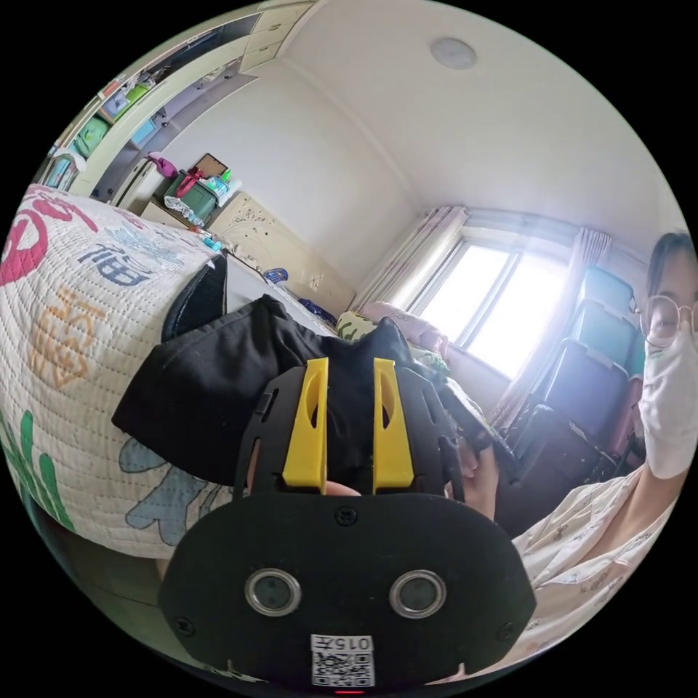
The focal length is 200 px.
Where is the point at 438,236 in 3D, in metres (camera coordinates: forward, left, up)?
(4.303, -2.112, 2.965)

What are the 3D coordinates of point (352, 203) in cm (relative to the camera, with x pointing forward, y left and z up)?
(431.1, 0.6, 385.7)

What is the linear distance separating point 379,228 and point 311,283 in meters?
2.471

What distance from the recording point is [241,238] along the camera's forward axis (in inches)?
135.49

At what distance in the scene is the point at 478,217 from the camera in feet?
13.127

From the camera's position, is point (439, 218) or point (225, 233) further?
point (439, 218)

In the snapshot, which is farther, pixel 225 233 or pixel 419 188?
pixel 419 188

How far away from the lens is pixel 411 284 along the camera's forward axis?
4464mm

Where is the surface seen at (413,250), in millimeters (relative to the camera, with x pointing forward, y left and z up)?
(4633, -1531, 2677)

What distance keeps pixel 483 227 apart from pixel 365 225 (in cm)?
304.0

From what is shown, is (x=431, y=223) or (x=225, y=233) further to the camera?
(x=431, y=223)

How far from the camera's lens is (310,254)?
447.5 cm

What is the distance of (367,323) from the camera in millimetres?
3157

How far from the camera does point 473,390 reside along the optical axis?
2.766m

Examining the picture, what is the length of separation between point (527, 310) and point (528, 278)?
33.38 inches

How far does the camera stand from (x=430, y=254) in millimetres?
4334

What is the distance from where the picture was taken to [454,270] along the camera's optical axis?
4.496 metres

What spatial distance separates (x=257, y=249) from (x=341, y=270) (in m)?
2.212

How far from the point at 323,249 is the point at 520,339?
4684 mm

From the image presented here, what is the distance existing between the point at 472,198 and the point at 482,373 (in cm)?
448.4

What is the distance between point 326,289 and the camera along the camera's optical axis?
5017mm
